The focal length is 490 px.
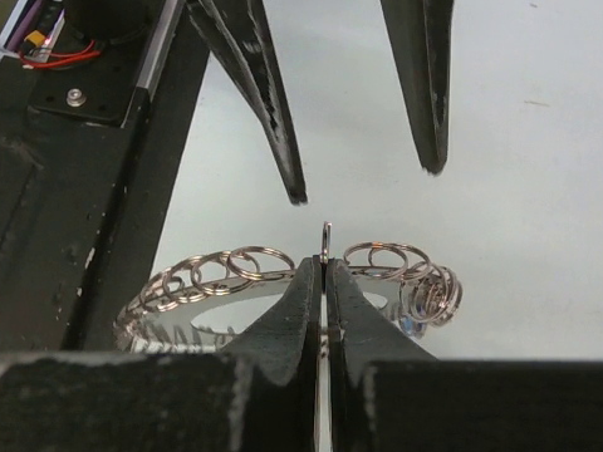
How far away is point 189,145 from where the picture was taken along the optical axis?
399mm

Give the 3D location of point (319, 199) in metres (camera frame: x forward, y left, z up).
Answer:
(0.393, -0.015, 0.022)

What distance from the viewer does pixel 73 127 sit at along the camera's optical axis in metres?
0.388

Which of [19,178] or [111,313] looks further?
[19,178]

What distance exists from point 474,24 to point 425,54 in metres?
0.435

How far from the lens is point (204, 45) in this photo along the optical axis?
445 mm

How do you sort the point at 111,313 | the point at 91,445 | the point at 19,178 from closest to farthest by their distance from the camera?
the point at 91,445
the point at 111,313
the point at 19,178

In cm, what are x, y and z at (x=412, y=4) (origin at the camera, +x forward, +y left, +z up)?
(12.3, -2.9, 5.7)

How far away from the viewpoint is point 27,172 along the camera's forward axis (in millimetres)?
368

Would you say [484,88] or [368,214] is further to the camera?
[484,88]

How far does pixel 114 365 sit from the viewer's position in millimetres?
36

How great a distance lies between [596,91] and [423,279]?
0.429 m

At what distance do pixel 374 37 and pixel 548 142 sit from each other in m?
0.194

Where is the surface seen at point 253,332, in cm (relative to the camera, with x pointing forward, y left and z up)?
(9.1, 0.9, -1.9)

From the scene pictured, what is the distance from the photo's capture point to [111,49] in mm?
416

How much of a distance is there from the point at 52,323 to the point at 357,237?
0.220 meters

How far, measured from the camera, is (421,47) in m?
0.125

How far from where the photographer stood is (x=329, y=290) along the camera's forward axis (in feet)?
0.384

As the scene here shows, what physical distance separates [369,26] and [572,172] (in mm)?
238

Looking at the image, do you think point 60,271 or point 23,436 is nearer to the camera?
point 23,436

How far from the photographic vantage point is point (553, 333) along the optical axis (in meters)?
0.369

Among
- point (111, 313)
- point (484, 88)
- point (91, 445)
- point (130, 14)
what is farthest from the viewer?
point (484, 88)

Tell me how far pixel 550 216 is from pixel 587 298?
0.243 feet
